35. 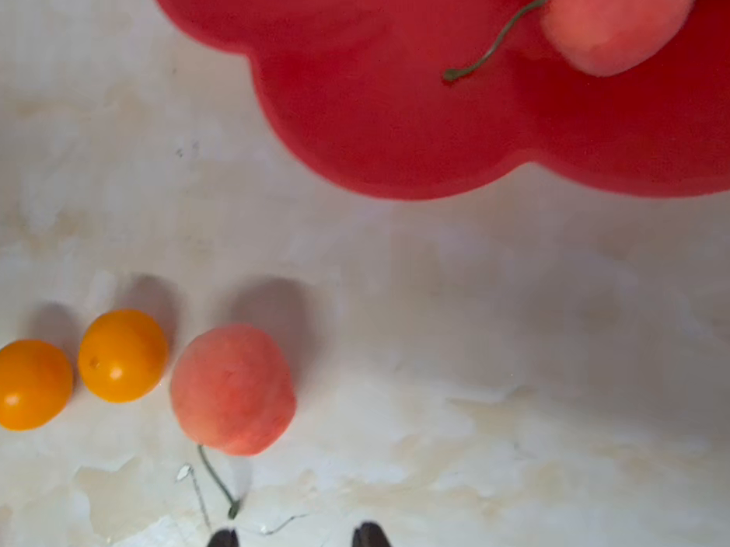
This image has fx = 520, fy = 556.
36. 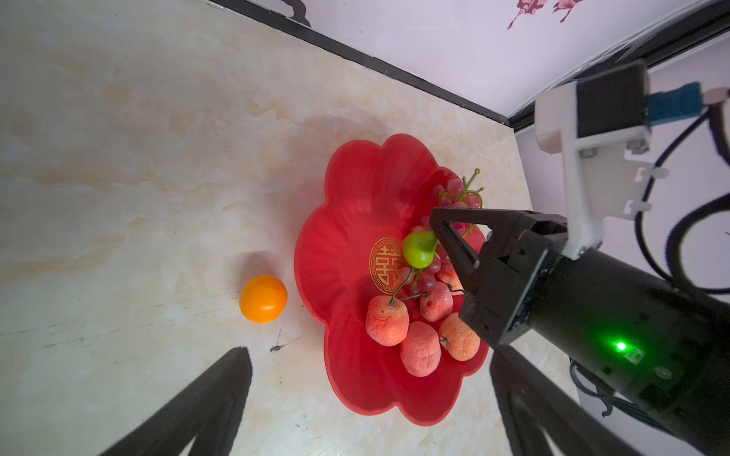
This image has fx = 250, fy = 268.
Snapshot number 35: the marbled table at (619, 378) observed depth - 168 mm
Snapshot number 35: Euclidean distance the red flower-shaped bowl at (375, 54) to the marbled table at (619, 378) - 132 mm
